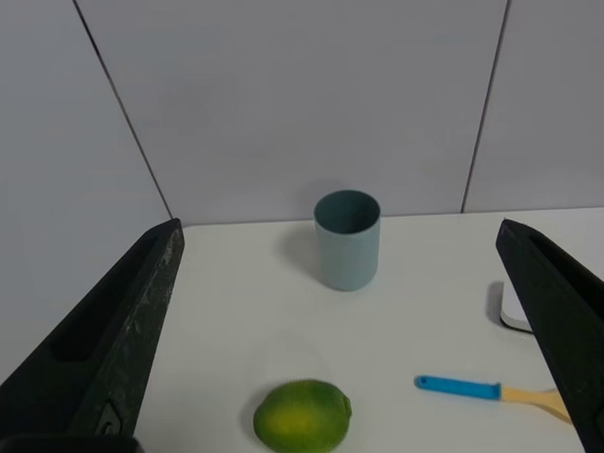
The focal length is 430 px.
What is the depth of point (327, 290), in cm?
51.5
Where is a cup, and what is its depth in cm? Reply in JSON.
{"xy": [346, 214], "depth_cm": 49.6}
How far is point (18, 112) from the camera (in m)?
0.34
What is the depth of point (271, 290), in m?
0.53
